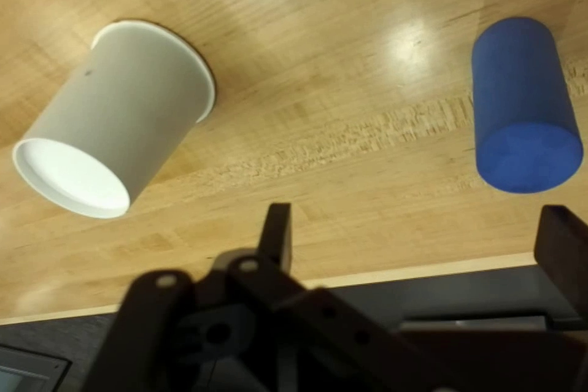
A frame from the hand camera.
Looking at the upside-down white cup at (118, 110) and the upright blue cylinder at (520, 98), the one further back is the upside-down white cup.
